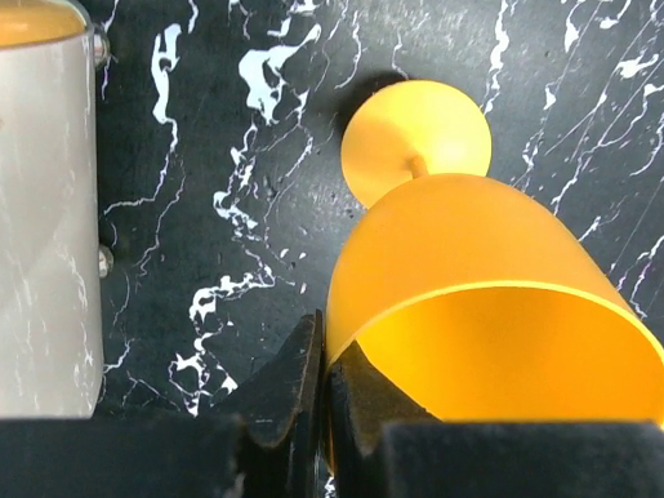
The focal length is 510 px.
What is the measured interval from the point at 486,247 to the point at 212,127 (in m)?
0.219

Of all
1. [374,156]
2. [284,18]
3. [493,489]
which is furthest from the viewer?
[284,18]

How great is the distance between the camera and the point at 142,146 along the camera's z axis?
0.954ft

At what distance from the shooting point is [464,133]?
9.43 inches

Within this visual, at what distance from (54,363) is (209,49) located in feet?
0.577

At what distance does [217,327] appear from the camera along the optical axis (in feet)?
1.126

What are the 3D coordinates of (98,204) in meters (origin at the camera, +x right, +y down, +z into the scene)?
(-0.141, -0.027, 0.304)

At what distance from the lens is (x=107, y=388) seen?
14.24 inches

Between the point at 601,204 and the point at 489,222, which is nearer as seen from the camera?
the point at 489,222

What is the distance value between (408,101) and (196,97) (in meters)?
0.120

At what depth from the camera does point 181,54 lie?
27.1 cm

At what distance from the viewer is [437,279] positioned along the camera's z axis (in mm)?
98

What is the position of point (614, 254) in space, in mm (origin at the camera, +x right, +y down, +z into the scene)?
(187, 4, 332)

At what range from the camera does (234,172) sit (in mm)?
299

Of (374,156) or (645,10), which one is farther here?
(645,10)

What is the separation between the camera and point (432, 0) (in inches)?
10.43

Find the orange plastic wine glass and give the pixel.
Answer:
[484,297]

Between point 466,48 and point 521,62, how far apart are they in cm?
3.3
